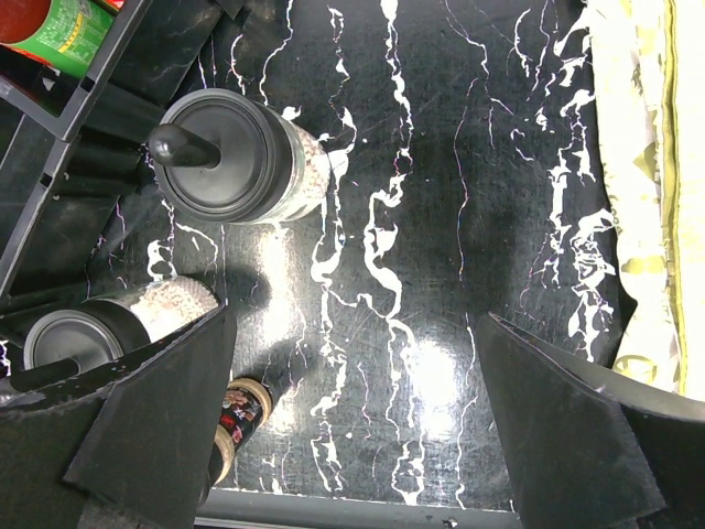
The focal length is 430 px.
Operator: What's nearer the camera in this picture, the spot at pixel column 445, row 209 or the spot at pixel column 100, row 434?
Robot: spot at pixel column 100, row 434
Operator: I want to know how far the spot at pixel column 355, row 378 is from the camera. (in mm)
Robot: 316
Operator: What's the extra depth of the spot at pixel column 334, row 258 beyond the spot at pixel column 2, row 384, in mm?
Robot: 120
